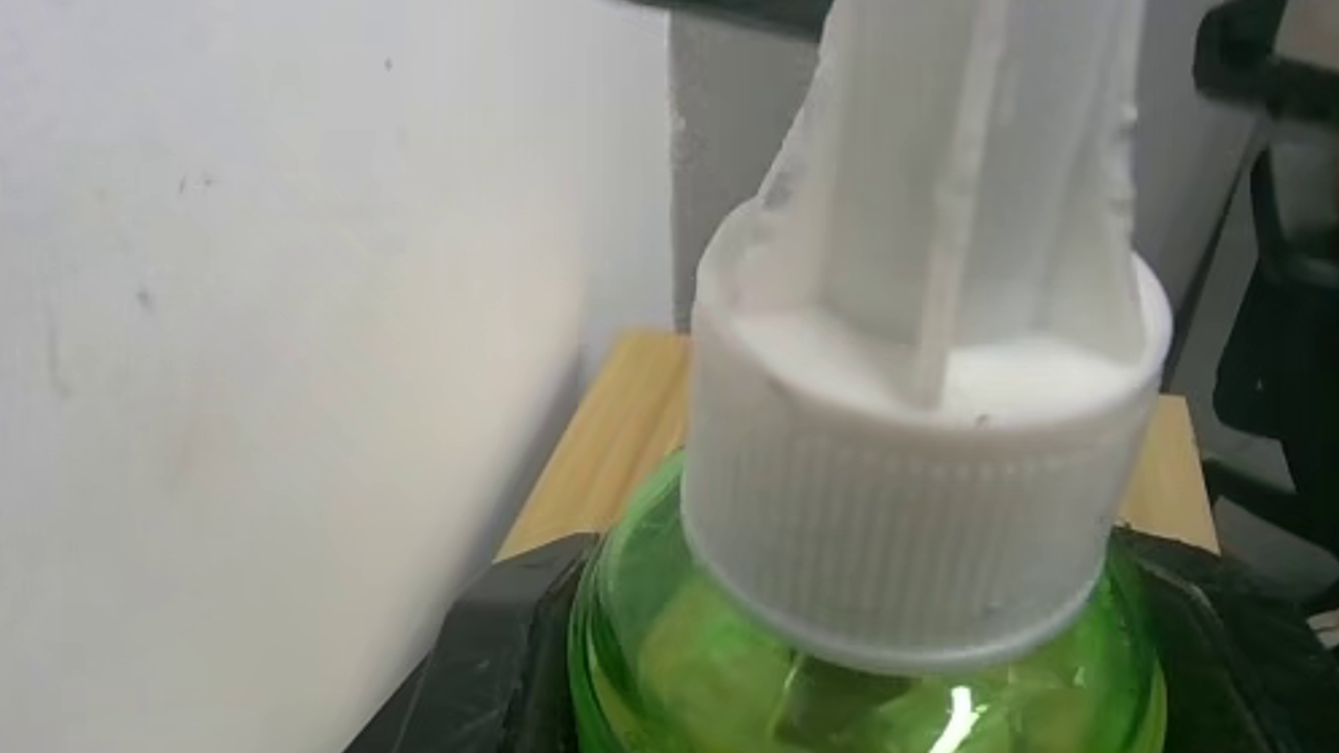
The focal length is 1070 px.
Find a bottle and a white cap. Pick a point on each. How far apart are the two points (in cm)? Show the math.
Bottle: pixel (867, 681), depth ≈ 6.4 cm
White cap: pixel (931, 324), depth ≈ 5.5 cm
Difference in the image plane ≈ 2.0 cm
Depth difference = 6.4 - 5.5 = 0.9 cm
Distance = √(difference in the image plane² + depth difference²) = √(2.0² + 0.9²) = 2.2 cm
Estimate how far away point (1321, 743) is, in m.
0.062
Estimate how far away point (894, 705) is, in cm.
6.3
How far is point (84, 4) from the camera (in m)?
0.224
